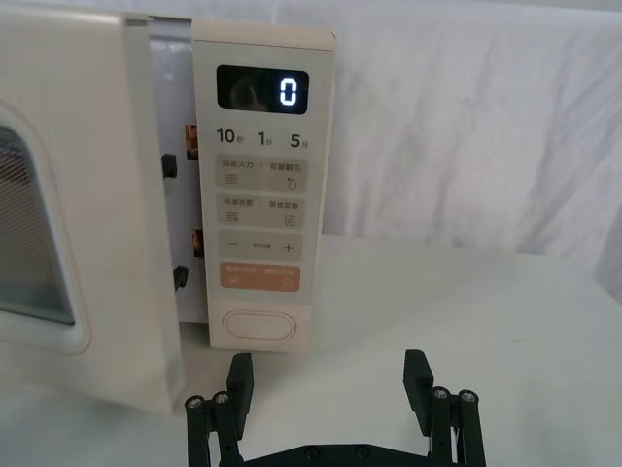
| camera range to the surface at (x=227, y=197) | 281 mm. |
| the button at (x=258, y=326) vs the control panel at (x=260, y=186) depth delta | 65 mm. |
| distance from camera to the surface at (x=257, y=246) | 301 mm. |
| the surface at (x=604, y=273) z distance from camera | 644 mm. |
